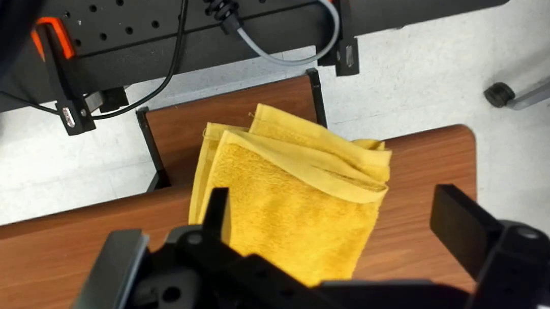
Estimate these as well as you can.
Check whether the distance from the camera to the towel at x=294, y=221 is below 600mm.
yes
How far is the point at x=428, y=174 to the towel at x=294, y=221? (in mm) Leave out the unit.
149
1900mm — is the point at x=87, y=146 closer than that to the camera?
yes
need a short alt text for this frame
Wrist camera view of a folded yellow cloth on a brown wooden surface, with black gripper parts in the foreground.
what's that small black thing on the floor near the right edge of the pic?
It looks like a caster wheel, probably on a chair base.
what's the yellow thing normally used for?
Drying or wiping things.
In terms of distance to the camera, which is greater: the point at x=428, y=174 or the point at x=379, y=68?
point at x=379, y=68
